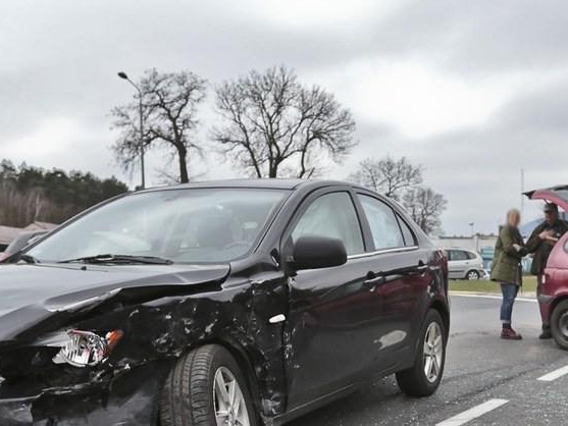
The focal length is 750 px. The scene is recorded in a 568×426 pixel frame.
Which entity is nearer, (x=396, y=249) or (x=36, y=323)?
(x=36, y=323)

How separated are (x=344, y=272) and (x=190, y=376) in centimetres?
146

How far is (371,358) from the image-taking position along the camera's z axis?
488cm

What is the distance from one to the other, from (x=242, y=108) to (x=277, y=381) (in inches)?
1912

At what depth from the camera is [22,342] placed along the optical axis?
305 cm

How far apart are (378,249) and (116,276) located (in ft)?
7.23

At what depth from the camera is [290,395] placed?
13.3ft

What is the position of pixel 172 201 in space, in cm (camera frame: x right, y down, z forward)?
(-66, -8, 478)

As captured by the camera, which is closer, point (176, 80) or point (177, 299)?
point (177, 299)

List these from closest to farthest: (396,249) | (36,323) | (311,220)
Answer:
(36,323)
(311,220)
(396,249)

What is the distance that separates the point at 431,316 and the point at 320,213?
5.54 feet

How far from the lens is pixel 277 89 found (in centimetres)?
5184

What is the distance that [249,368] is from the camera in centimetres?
379

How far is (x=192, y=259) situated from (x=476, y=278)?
1225 inches

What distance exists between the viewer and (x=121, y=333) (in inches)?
128

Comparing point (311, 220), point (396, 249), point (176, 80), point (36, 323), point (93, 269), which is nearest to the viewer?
point (36, 323)

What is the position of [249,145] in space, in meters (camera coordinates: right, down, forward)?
(-2.21, -4.56, 51.23)

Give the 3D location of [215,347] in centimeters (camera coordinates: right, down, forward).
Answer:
(-30, 61, 358)

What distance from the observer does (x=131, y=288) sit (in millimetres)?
3310

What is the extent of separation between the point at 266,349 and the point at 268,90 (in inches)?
1924

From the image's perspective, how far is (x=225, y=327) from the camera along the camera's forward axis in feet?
11.9

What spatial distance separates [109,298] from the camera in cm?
324

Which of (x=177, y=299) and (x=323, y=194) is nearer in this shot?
(x=177, y=299)
